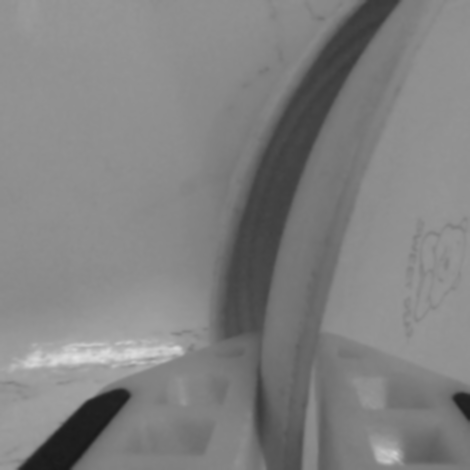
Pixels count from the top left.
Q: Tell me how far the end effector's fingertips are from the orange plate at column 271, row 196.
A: 4.5 cm
